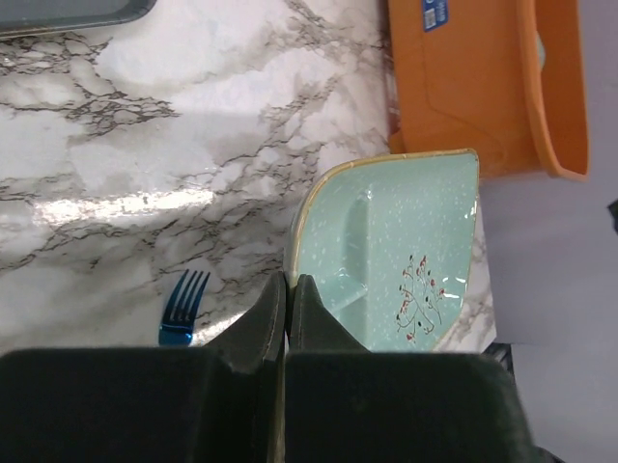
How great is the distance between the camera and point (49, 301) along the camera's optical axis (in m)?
0.202

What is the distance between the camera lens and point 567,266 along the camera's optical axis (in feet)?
2.086

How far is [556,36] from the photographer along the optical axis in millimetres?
533

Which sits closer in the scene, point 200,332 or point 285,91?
point 200,332

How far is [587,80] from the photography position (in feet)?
1.899

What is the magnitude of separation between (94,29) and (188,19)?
0.070 m

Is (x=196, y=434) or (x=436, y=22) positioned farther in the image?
(x=436, y=22)

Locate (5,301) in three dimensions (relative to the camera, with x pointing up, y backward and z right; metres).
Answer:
(-0.033, -0.189, -0.155)

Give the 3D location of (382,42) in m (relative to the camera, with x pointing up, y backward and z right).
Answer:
(0.238, -0.462, 0.088)

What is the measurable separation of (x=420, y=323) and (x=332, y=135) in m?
0.209

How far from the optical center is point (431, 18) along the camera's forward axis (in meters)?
0.394

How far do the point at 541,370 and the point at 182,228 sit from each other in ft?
2.346

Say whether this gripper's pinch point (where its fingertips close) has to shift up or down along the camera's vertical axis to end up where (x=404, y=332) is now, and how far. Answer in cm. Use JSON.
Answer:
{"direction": "down", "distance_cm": 4.5}

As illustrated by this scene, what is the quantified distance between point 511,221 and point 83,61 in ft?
2.232

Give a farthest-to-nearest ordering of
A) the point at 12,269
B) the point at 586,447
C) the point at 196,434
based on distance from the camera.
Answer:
1. the point at 586,447
2. the point at 12,269
3. the point at 196,434

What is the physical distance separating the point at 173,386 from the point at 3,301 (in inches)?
8.38

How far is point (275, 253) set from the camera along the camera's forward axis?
1.051 feet

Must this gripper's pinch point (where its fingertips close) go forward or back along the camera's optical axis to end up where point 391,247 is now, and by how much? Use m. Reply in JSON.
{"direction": "forward", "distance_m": 0.076}

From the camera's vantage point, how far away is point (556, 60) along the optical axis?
1.754ft

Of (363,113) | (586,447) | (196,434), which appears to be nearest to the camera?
(196,434)

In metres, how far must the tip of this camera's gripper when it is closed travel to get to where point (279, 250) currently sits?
0.175

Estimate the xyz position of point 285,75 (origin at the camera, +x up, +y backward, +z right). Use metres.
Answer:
(0.144, -0.339, -0.024)

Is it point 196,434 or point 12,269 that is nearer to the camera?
point 196,434

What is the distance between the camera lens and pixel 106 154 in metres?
0.227

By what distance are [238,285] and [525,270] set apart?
0.588 meters

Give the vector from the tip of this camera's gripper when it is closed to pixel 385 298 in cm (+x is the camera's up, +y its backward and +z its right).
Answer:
(-1.9, -8.0, 5.1)

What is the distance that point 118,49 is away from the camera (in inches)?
9.26
